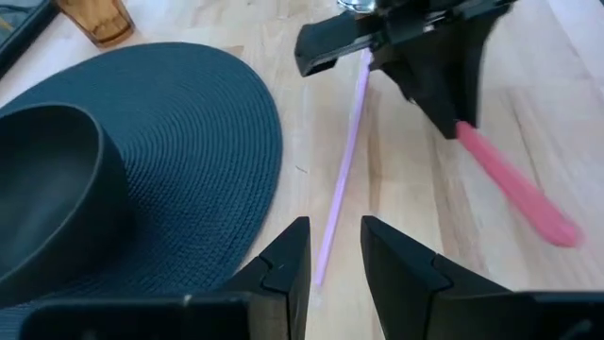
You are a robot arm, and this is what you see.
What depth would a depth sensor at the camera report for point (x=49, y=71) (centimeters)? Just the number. 40.3
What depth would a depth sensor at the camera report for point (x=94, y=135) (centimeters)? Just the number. 23.0
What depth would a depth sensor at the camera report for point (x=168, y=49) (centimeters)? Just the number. 37.7
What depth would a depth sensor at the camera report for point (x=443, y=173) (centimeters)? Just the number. 23.5
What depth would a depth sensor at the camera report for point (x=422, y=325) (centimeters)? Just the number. 6.2
